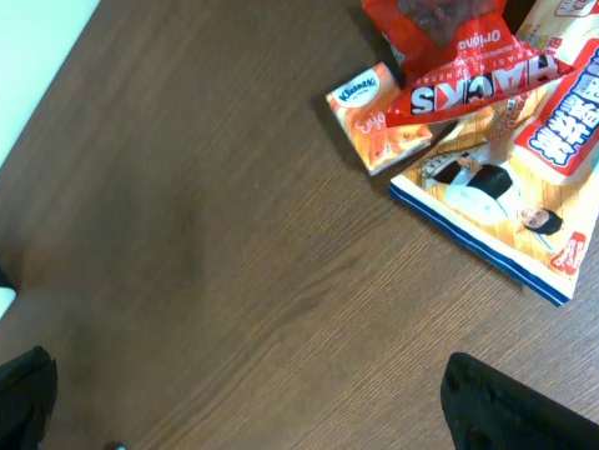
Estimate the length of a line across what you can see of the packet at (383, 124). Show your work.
Real size ≈ 7.4 cm
Edges: (356, 78), (403, 158)
Size in the image = √((403 − 356)² + (158 − 78)²) = 93 px
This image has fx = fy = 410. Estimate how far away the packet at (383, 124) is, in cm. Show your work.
Depth = focal length × real size / size in the image = 410 × 7.4 / 93 = 32.6 cm
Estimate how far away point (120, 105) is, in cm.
46.0
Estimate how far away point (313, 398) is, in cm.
35.5
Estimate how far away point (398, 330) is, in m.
0.329
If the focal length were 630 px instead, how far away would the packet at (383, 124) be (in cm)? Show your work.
Depth = focal length × real size / size in the image = 630 × 7.4 / 93 = 50.1 cm
